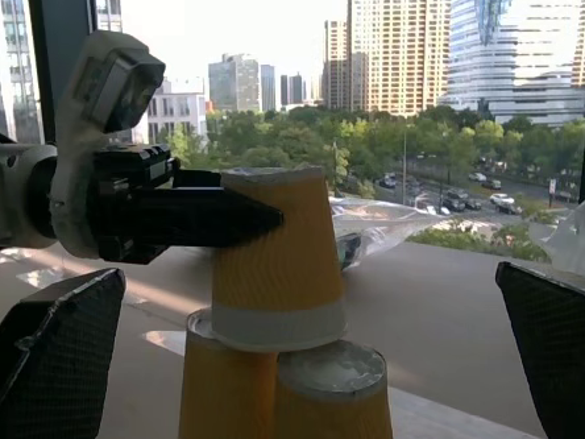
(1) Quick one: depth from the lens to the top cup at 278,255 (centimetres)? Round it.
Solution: 24 cm
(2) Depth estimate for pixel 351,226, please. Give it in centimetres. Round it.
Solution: 63 cm
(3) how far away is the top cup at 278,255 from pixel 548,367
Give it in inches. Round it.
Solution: 6 in
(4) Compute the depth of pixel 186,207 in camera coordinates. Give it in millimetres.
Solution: 246 mm
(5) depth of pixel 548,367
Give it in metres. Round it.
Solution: 0.09 m
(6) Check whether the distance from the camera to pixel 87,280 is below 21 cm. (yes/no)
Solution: yes
